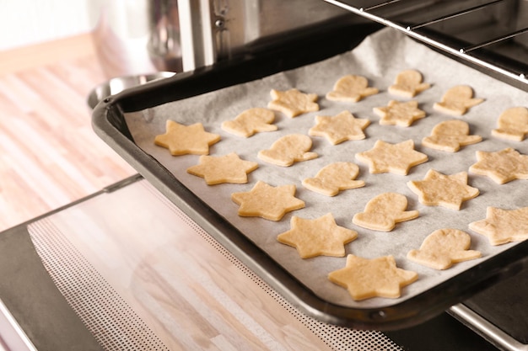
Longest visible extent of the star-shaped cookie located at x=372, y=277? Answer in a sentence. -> It comes to about 62 mm.
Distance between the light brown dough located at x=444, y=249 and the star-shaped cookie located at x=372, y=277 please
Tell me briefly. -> Best guess: 63 mm.
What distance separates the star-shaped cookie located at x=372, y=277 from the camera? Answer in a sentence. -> It's about 761 mm away.
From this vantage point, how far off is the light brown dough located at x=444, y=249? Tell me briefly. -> Somewhere near 786 mm.
